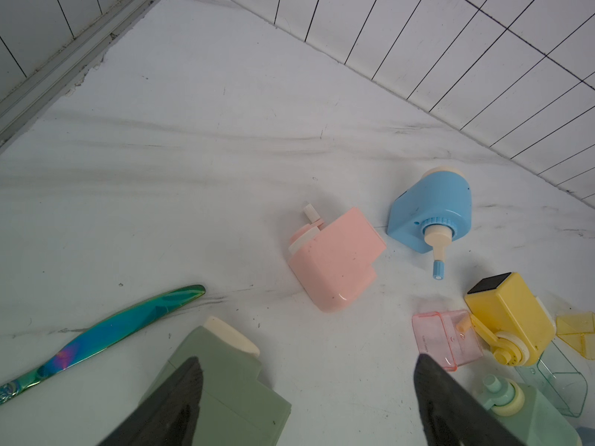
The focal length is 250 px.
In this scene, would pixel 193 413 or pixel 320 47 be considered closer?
pixel 193 413

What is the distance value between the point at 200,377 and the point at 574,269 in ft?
2.035

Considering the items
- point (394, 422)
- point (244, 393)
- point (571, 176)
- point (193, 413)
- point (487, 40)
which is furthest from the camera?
point (571, 176)

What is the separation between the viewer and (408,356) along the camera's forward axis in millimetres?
265

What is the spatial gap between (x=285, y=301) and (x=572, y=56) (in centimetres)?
51.2

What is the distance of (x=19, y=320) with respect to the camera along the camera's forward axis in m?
0.173

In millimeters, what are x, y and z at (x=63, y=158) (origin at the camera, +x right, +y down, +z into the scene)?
(-204, -53, 219)

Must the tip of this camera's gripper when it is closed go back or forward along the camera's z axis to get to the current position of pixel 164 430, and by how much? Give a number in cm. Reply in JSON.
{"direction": "back", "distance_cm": 2.3}

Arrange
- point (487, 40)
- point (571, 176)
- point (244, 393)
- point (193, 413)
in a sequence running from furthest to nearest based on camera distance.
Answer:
point (571, 176) > point (487, 40) > point (244, 393) > point (193, 413)

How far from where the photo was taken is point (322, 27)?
403 mm

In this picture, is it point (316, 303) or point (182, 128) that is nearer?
point (316, 303)

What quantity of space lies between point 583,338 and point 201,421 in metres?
0.480

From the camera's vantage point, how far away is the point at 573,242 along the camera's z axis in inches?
18.17

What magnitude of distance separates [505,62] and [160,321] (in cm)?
55.3

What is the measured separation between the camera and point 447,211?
0.817ft

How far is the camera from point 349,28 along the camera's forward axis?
1.294 ft

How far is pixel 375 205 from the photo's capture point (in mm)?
326

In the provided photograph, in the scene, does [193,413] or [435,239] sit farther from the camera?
[435,239]

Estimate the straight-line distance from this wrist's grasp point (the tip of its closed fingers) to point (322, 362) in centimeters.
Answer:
15.6

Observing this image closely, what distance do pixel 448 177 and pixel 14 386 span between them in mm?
384

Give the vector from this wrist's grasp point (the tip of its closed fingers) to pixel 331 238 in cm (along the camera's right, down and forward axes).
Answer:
(3.1, -3.8, 12.8)

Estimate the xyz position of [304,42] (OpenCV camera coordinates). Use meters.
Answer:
(0.011, -0.286, 0.425)

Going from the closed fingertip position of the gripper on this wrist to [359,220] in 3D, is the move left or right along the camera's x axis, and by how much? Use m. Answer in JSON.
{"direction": "right", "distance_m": 0.059}

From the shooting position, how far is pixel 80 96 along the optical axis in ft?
0.805

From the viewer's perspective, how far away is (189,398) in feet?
0.283

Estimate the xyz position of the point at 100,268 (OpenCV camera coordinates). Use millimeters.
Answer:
(-156, 34, 200)

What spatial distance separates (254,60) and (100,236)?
280 mm
